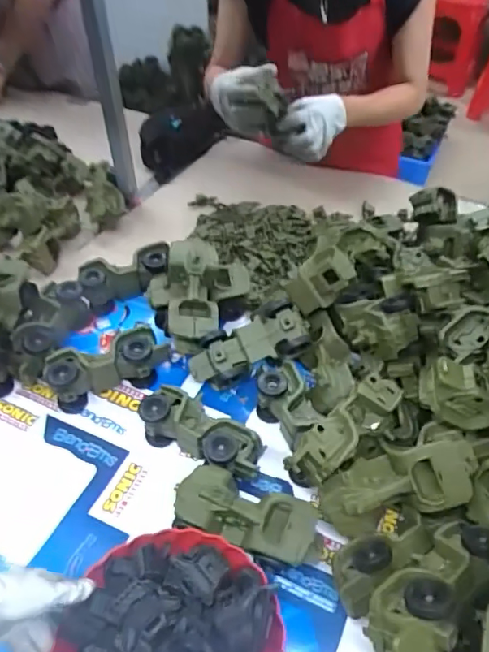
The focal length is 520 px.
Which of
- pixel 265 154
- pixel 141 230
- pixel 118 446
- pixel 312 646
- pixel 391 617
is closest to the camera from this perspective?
pixel 391 617

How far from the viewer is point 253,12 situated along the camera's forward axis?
107.3 cm

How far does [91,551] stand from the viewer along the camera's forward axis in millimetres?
660

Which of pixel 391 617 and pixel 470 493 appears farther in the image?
pixel 470 493

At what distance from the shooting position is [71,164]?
1.106m

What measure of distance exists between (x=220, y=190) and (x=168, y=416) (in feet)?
2.223

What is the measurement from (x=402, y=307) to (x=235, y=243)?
0.394 m

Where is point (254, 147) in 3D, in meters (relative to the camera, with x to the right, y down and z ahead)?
(0.025, -0.434, 1.281)

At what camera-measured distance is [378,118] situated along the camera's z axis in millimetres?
1062

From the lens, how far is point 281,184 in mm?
1227

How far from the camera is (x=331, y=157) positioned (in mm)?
1203

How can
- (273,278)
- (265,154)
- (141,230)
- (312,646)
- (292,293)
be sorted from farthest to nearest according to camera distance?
(265,154)
(141,230)
(273,278)
(292,293)
(312,646)

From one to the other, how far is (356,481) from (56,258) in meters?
0.695

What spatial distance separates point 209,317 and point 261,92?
0.382 meters

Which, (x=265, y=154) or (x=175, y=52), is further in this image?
(x=175, y=52)

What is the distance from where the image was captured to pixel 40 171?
1101mm

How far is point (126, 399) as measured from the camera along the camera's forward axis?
811 millimetres

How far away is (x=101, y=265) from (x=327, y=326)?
404 mm

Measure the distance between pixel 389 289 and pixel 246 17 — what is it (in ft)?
2.244

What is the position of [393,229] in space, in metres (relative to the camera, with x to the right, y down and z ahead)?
(0.289, -0.187, 1.010)

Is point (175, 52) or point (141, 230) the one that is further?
point (175, 52)

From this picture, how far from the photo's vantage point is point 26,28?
134.1 cm

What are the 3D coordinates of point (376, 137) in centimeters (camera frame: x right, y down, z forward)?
(28.2, -40.2, 112.1)
